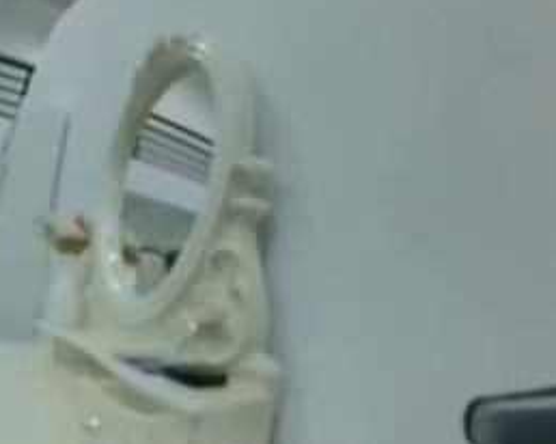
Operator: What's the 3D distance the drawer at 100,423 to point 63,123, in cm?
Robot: Around 167.0 centimetres.
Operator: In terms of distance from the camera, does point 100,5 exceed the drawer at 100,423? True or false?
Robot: true
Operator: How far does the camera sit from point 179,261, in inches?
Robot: It's roughly 20.8 inches from the lens.
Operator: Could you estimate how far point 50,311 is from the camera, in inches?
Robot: It's 27.2 inches away.
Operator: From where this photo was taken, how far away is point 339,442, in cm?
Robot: I'd estimate 36.9 centimetres.
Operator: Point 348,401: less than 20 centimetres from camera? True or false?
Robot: false
